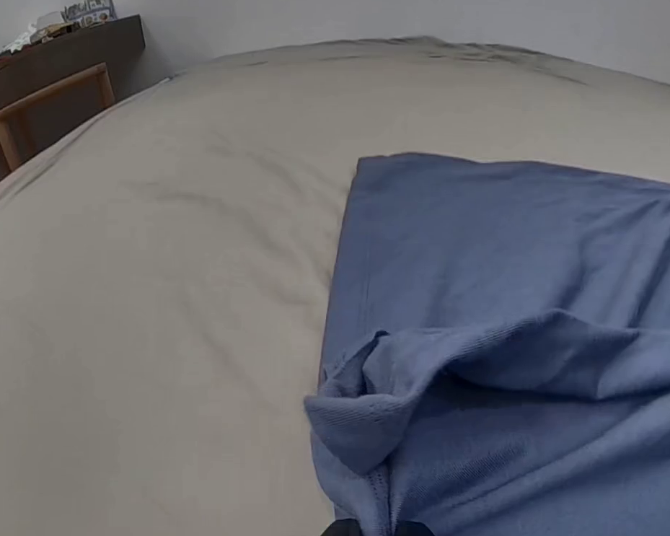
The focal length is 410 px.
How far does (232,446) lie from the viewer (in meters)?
0.15

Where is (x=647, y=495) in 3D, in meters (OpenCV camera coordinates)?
(0.109, 0.076, 0.099)

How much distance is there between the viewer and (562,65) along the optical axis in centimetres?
93.7

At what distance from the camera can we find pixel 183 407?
0.559 feet

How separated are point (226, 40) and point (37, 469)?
1.50 meters

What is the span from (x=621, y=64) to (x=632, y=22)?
16.1 centimetres

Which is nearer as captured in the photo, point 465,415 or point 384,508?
point 384,508

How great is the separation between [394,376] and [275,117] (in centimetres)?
45.6

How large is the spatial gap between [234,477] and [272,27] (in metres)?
1.46

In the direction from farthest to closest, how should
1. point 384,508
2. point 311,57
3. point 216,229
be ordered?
point 311,57, point 216,229, point 384,508

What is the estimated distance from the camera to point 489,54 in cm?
95.4

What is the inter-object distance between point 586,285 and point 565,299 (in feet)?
0.07

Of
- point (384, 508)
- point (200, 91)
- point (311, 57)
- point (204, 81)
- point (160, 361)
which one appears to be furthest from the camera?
point (311, 57)

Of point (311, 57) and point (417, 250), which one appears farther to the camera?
point (311, 57)

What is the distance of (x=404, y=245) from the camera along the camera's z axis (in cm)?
24.5

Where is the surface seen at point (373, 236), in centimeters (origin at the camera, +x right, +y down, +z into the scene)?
(2.4, -2.0, 25.6)

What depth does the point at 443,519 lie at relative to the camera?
10.6cm

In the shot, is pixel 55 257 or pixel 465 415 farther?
pixel 55 257

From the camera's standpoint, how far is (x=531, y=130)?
43.4 centimetres

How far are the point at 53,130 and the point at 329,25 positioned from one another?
35.37 inches

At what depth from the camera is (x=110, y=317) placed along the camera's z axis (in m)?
0.23

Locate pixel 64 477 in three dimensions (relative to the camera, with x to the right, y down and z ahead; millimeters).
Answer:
(-127, 87, 145)

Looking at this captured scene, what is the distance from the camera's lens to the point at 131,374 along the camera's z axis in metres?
0.19
